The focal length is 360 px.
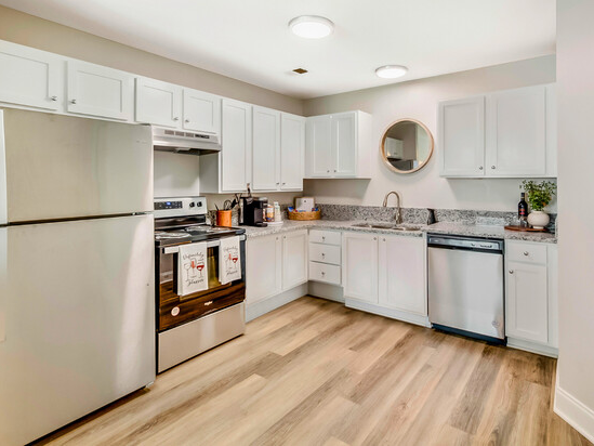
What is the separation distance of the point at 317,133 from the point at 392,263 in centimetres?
187

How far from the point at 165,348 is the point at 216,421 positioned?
746 millimetres

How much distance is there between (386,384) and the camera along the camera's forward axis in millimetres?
2434

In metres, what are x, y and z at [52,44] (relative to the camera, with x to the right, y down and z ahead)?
(-1.78, -1.29, 2.66)

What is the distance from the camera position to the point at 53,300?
1.94 m

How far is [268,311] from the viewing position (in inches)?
153

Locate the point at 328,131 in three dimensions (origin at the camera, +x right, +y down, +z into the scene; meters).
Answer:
(0.38, -1.10, 4.32)

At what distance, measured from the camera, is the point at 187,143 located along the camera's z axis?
300 cm

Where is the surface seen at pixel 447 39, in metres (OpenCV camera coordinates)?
(1.20, -1.46, 2.84)

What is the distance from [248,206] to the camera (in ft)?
12.6

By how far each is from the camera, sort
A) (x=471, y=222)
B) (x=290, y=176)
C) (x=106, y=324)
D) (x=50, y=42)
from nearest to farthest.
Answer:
1. (x=106, y=324)
2. (x=50, y=42)
3. (x=471, y=222)
4. (x=290, y=176)

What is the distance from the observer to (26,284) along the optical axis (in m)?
1.84

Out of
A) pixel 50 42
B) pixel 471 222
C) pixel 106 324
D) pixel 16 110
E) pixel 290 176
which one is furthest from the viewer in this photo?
pixel 290 176

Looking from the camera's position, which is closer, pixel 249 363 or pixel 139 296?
pixel 139 296

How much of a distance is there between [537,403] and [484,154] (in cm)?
205

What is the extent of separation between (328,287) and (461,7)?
3027 mm

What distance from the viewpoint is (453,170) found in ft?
11.3

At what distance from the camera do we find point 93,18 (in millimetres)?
2606

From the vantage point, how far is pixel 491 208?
11.6ft

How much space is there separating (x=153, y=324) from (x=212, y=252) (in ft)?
2.35

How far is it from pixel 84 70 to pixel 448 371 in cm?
335

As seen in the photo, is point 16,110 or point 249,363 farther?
point 249,363

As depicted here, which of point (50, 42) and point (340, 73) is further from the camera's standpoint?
point (340, 73)
